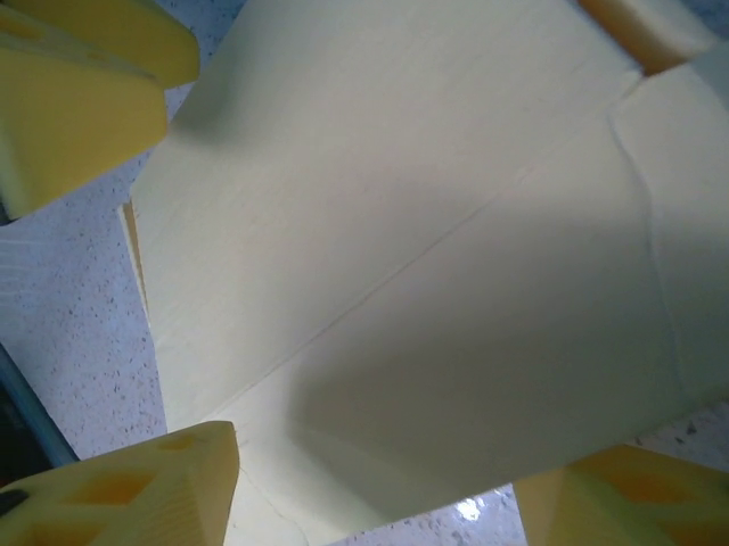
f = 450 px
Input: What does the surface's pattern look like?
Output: It is pale with small dark speckles.
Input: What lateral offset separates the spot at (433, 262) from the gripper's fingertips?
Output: Looks like 0.011 m to the right.
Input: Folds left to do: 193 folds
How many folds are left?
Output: 193 folds
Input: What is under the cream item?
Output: A speckled surface
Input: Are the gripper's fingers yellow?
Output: Yes, the gripper's fingers are yellow.
